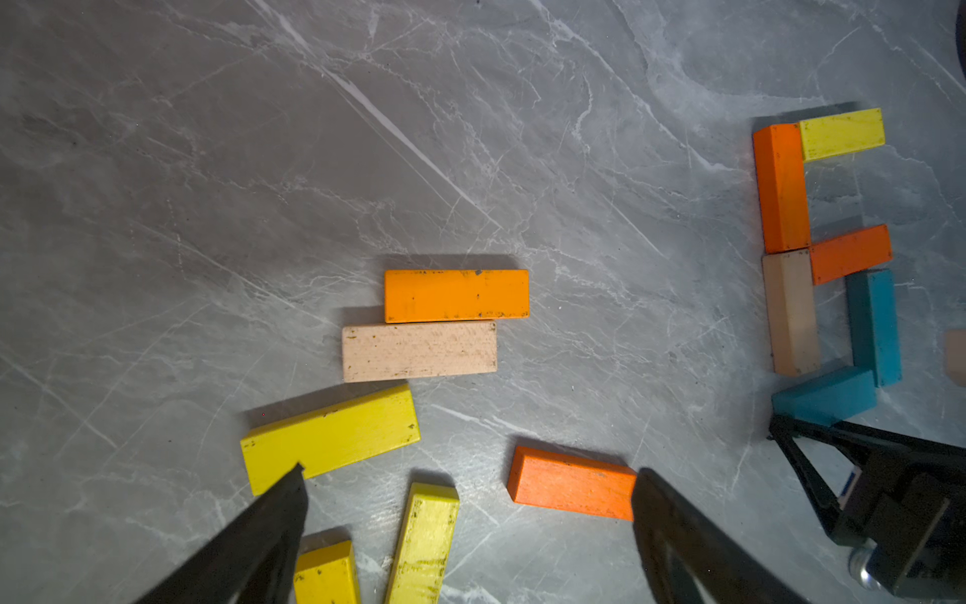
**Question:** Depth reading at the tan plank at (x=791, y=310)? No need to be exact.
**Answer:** Roughly 258 millimeters

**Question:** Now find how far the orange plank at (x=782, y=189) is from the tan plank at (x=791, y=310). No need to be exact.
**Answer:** Roughly 87 millimeters

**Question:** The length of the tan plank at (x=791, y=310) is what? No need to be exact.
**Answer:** Roughly 90 millimeters

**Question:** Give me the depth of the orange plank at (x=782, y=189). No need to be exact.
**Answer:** Roughly 256 millimeters

